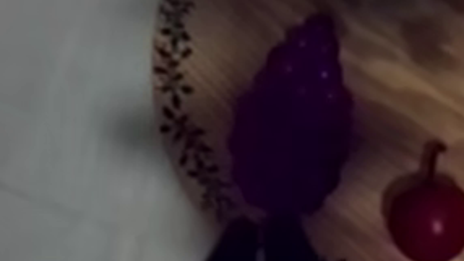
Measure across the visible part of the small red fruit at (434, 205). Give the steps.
True size ~ 4.4 cm
Opposite edges: (388, 229), (463, 191)
Size in pixels = sqrt((463 - 388)**2 + (229 - 191)**2) = 84 px
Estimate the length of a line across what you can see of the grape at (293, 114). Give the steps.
True size ~ 6.1 cm
Opposite edges: (234, 114), (351, 114)
Size in pixels = 351 - 234 = 117 px
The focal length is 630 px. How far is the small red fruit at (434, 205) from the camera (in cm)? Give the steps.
Distance = focal length * true size / size in pixels = 630 * 4.4 / 84 = 33.0 cm
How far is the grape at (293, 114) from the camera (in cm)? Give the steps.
Distance = focal length * true size / size in pixels = 630 * 6.1 / 117 = 32.8 cm
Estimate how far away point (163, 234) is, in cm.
37.9
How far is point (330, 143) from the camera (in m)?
0.32
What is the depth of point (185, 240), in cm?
37.6
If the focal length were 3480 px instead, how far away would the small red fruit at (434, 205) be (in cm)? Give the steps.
Distance = focal length * true size / size in pixels = 3480 * 4.4 / 84 = 182.3 cm
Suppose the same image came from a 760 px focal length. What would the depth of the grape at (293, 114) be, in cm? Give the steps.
Distance = focal length * true size / size in pixels = 760 * 6.1 / 117 = 39.6 cm
